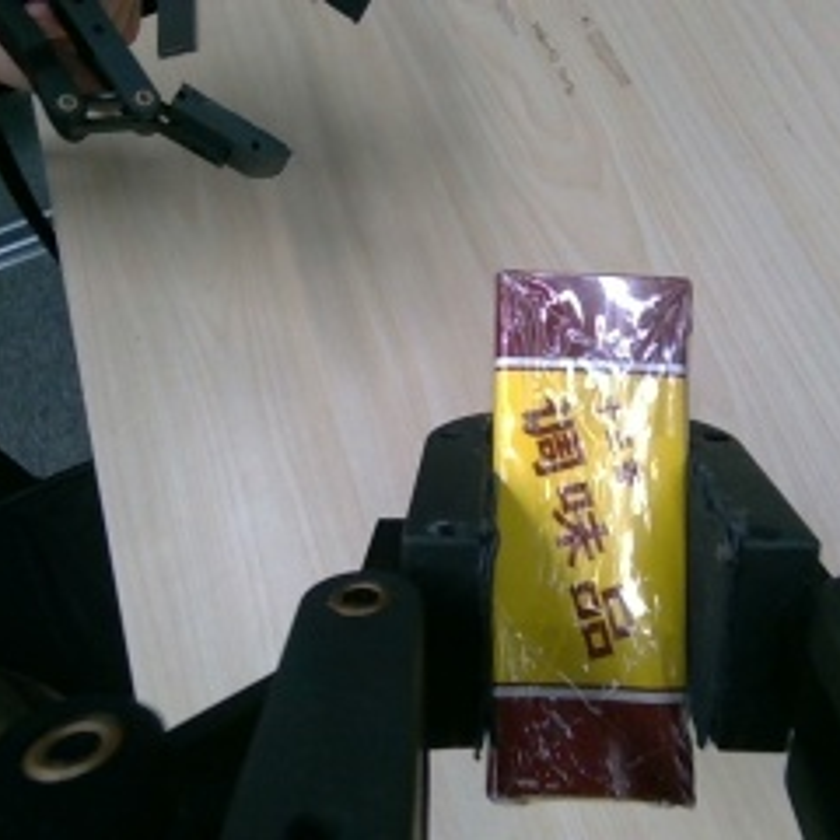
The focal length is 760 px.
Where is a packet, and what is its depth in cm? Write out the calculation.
Location: (589, 736)
Edge pixels: (589, 794), (598, 273)
Apparent size = sqrt((598 - 589)**2 + (794 - 273)**2) = 521 px
True size ~ 6.0 cm
Depth = focal length * true size / apparent size = 760 * 6.0 / 521 = 8.8 cm
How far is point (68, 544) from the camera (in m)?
0.425
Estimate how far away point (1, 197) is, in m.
1.229
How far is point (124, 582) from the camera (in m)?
0.313
